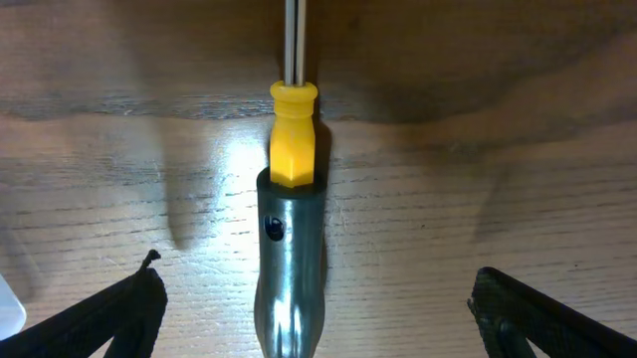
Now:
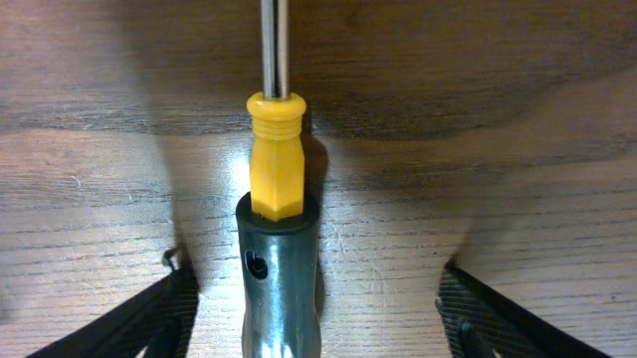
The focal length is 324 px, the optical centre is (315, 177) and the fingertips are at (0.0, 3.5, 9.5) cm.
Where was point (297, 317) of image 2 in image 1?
[306, 279]
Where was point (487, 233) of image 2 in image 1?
[467, 207]
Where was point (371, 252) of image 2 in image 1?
[369, 225]
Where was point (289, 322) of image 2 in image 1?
[299, 282]
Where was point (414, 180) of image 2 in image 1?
[405, 159]
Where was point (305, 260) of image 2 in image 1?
[315, 224]
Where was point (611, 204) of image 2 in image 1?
[567, 180]
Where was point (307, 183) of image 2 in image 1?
[316, 158]
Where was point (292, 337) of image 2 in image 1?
[301, 297]
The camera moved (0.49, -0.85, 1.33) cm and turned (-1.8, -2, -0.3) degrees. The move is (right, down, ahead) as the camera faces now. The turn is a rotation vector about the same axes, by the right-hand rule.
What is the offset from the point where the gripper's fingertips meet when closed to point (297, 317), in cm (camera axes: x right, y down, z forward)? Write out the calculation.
Match in image 1: (306, 279)
Lens distortion: small
Without the rotation = (306, 279) rotated by (1.8, 2, 0.3) degrees = (317, 268)
Shift in y = 268 - 317 = -49 px
Pixels from centre = 268 - 177 = 91 px
Depth = (focal length * move down - pixels from centre * move ahead) / shift = (324 * (-0.85) - 91 * 1.33) / (-49) = (-275.4 - 121.03) / (-49) = -396.43 / (-49) = 8.1 cm
Right of the camera = (x - centre x) * depth / focal length = (297 - 315) * 8.1 / 324 = -0.4 cm
Down from the camera = (y - centre y) * depth / focal length = (317 - 177) * 8.1 / 324 = 3.5 cm
From the fingertips = (right, down, depth) - fingertips = (-0.4, 3.5, 8.1) - (0.0, 3.5, 9.5) = (-0.4, 0.0, -1.4) cm
Would the fingertips close on that exact spot? yes
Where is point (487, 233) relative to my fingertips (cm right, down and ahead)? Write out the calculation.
Match in image 1: (467, 207)
Lens distortion: small
Without the rotation = (467, 207) rotated by (1.8, 2, 0.3) degrees = (480, 198)
Shift in y = 198 - 233 = -35 px
Pixels from centre = 198 - 177 = 21 px
Depth = (focal length * move down - pixels from centre * move ahead) / shift = (324 * (-0.85) - 21 * 1.33) / (-35) = (-275.4 - 27.93) / (-35) = -303.33 / (-35) = 8.7 cm
Right of the camera = (x - centre x) * depth / focal length = (487 - 315) * 8.7 / 324 = 4.6 cm
Down from the camera = (y - centre y) * depth / focal length = (233 - 177) * 8.7 / 324 = 1.5 cm
From the fingertips = (right, down, depth) - fingertips = (4.6, 1.5, 8.7) - (0.0, 3.5, 9.5) = (4.6, -2.0, -0.8) cm
Would the fingertips close on that exact spot? no
